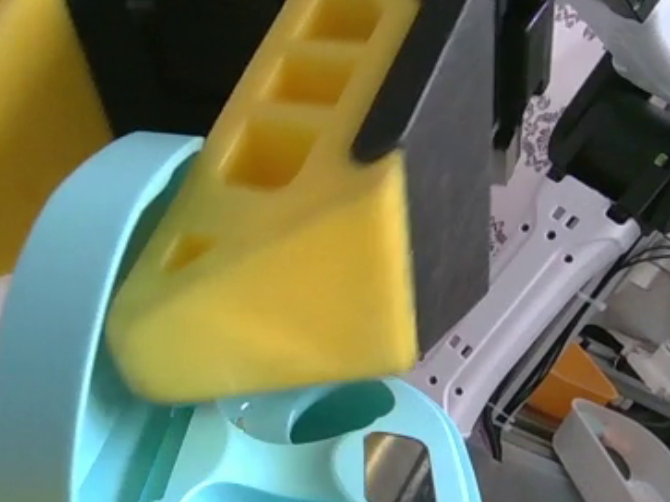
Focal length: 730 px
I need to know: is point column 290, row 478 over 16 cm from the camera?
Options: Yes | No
No
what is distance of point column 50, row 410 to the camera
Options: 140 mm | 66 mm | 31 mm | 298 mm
66 mm
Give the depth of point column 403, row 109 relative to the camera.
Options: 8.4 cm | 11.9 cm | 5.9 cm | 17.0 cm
8.4 cm
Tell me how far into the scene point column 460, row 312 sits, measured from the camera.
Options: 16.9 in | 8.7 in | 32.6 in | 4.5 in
4.5 in
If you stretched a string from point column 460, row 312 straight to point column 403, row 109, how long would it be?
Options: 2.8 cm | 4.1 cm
4.1 cm
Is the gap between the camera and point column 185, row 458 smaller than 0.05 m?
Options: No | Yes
No
